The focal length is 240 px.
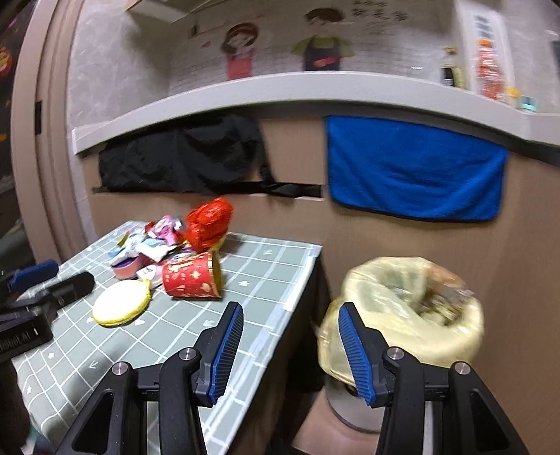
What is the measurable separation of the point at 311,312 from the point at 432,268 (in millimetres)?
248

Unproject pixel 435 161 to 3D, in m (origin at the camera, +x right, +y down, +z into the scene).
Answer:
(0.266, -0.120, 0.337)

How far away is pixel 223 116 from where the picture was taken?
43.7 cm

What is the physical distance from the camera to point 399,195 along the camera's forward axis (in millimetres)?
382

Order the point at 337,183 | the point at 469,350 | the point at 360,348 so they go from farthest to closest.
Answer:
the point at 337,183 > the point at 469,350 > the point at 360,348

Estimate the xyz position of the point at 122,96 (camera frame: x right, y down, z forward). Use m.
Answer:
(-0.735, -0.624, 0.804)

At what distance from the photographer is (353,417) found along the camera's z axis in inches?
12.99

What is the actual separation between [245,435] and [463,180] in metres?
0.494

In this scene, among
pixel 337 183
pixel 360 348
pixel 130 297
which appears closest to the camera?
pixel 360 348

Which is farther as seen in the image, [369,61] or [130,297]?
[369,61]

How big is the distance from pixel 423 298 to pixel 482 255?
0.176m

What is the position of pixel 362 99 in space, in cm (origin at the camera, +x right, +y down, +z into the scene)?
(13.2, -21.3, 33.5)

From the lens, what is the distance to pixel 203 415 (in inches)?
6.50

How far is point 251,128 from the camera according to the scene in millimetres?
424

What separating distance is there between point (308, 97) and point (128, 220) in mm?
667

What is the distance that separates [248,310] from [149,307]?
0.508ft

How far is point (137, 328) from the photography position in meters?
0.266

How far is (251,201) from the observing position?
50.2 centimetres

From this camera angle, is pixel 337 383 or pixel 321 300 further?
pixel 321 300

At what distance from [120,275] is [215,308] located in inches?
8.39

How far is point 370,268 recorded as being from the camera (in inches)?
14.95

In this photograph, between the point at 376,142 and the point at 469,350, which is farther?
the point at 376,142

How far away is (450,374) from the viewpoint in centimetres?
5.5
